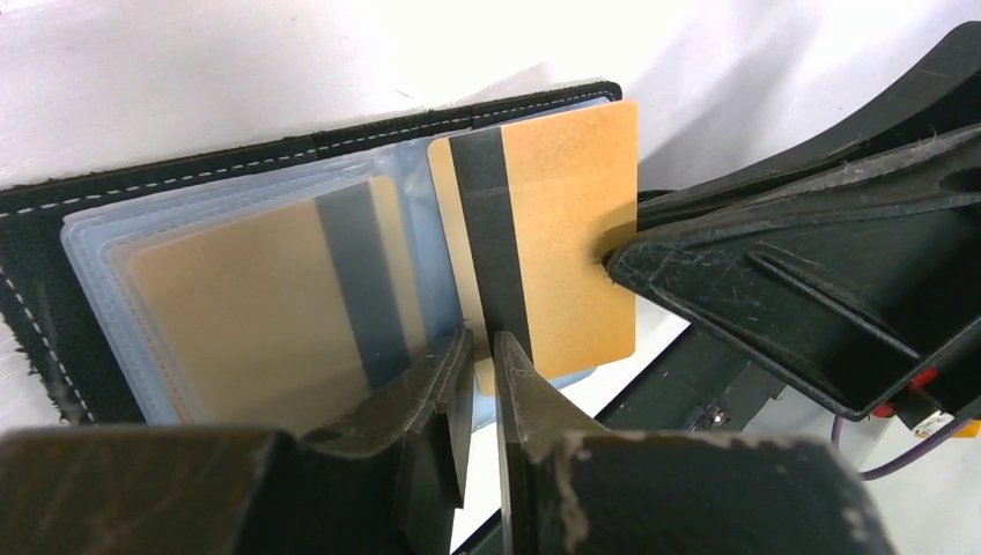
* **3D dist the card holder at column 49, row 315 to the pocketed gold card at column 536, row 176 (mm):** 102
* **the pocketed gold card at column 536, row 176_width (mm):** 53
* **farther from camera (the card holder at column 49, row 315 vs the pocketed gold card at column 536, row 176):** pocketed gold card
